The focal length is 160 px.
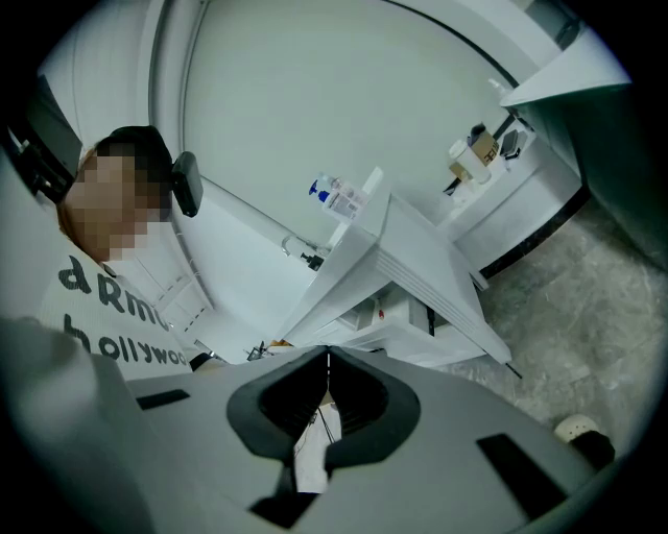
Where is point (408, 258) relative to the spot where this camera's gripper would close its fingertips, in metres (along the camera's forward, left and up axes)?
(0.186, -0.164, 0.077)

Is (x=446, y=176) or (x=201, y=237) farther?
(x=201, y=237)

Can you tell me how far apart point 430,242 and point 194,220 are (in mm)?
2047

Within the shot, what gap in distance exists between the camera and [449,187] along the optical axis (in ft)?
2.02

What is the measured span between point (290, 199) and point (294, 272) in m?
0.55

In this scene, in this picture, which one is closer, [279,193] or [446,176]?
[446,176]

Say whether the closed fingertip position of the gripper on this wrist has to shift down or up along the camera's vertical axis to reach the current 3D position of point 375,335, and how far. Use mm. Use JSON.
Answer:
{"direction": "down", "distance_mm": 108}

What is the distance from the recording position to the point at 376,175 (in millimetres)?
524

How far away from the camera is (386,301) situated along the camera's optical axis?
0.52m

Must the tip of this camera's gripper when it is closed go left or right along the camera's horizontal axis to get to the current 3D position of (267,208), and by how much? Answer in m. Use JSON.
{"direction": "left", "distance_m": 0.472}

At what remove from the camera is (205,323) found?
11.526 ft

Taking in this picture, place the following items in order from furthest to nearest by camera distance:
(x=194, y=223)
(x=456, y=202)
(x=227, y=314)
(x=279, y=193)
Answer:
(x=227, y=314) > (x=194, y=223) > (x=279, y=193) > (x=456, y=202)

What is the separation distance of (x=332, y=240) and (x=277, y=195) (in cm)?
55.3

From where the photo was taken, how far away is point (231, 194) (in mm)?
1131

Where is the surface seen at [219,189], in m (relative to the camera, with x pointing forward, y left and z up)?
(1.112, 0.963, 0.708)

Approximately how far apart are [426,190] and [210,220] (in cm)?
166.8

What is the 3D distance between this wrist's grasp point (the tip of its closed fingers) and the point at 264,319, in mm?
2837

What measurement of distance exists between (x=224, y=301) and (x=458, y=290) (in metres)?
3.89

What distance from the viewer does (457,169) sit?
52.7cm

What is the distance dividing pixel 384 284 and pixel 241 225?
3.829 feet

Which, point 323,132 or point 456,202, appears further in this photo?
point 323,132

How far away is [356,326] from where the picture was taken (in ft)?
1.72

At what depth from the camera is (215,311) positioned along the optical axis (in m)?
3.77

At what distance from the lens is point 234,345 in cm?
354.4

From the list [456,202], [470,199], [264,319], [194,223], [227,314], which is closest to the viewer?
[470,199]

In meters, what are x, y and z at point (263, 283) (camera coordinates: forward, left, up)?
(1.600, 0.713, -0.139)

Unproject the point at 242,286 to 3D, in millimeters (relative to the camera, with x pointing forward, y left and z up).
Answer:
(1942, 1174, -217)
